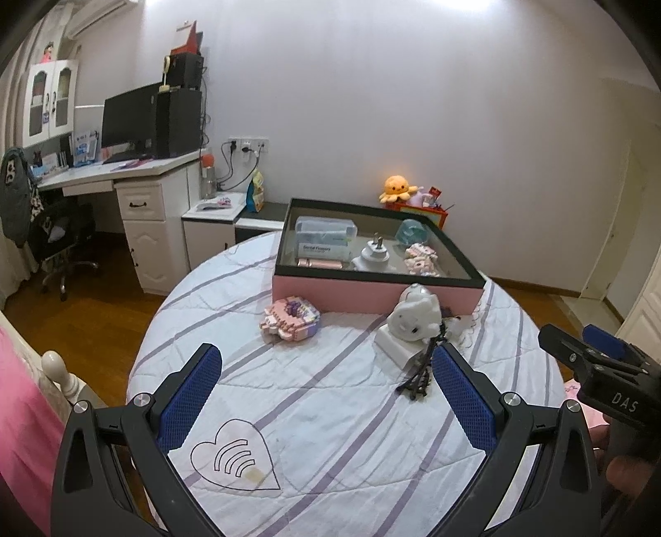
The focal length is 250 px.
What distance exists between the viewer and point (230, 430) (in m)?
0.162

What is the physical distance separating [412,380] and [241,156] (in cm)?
147.0

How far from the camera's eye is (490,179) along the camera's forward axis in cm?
135.4

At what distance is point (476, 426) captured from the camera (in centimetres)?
6.2

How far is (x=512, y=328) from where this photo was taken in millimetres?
303

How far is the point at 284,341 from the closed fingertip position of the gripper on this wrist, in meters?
0.135

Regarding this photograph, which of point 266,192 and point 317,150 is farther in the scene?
point 266,192

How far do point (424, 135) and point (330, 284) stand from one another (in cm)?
138.4

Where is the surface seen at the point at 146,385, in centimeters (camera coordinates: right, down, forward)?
(-16.4, 10.5, 17.5)

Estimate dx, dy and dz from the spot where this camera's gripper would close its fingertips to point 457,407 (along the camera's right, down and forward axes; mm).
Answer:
(51, 17, -52)

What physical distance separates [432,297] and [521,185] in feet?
5.978

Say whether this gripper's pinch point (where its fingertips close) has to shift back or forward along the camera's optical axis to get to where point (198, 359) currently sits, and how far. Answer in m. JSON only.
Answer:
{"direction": "back", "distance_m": 0.040}

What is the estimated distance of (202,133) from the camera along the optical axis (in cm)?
124.1

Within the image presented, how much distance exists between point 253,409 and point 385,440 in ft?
0.367

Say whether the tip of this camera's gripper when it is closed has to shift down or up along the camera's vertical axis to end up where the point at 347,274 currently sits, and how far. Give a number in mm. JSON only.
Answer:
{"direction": "up", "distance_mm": 32}

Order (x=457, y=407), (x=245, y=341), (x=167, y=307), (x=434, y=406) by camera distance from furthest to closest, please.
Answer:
(x=167, y=307) → (x=245, y=341) → (x=434, y=406) → (x=457, y=407)

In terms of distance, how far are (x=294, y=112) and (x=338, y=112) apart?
9.63 inches

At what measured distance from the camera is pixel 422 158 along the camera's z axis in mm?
1330

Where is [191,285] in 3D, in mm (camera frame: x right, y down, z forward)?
(-176, 18, 304)

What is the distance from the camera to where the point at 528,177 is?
1299 millimetres

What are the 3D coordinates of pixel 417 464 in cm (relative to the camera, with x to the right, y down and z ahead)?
(7.5, 15.5, 15.1)

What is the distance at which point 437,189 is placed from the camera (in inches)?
54.84

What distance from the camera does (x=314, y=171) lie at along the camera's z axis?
1.396 metres

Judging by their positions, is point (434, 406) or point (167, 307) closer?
point (434, 406)

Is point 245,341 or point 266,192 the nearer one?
point 245,341

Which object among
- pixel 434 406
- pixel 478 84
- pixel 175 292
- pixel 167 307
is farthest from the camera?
pixel 478 84

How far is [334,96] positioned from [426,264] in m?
1.255
